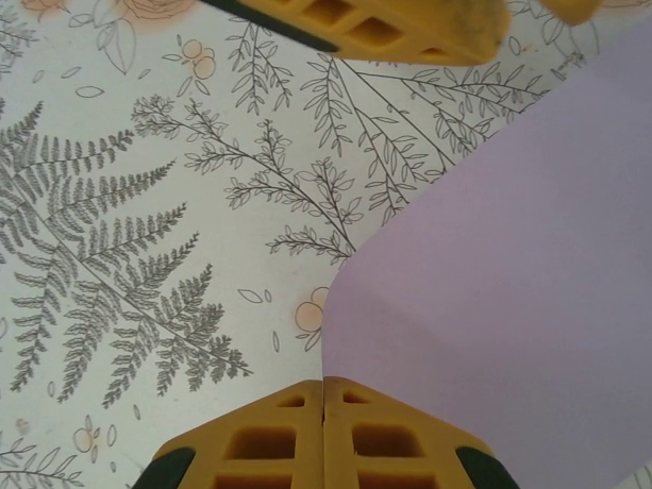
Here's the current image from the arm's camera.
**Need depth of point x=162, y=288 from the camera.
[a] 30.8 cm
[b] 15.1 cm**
b

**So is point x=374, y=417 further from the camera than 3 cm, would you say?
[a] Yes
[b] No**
a

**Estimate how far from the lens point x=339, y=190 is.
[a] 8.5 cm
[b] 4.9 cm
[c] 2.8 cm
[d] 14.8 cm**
d

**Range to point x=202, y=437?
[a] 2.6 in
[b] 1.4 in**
a

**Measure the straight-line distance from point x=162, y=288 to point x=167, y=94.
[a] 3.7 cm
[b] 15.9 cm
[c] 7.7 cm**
c

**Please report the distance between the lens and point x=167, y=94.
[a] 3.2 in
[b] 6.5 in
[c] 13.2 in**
b

